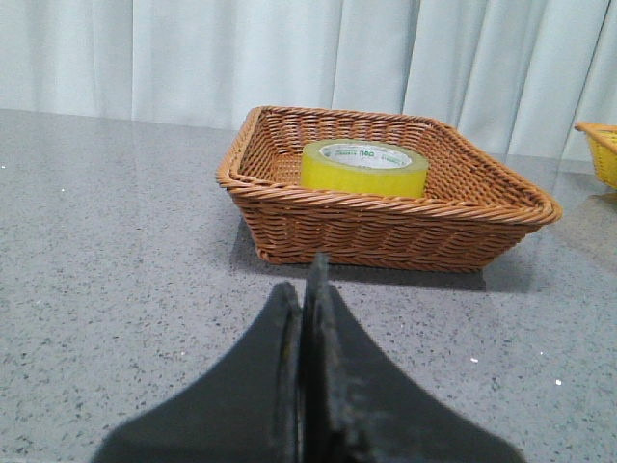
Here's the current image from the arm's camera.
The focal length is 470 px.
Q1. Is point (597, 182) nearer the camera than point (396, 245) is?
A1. no

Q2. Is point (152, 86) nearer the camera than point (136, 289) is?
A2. no

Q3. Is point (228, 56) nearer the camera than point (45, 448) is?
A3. no

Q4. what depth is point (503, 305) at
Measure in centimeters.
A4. approx. 32.7 cm

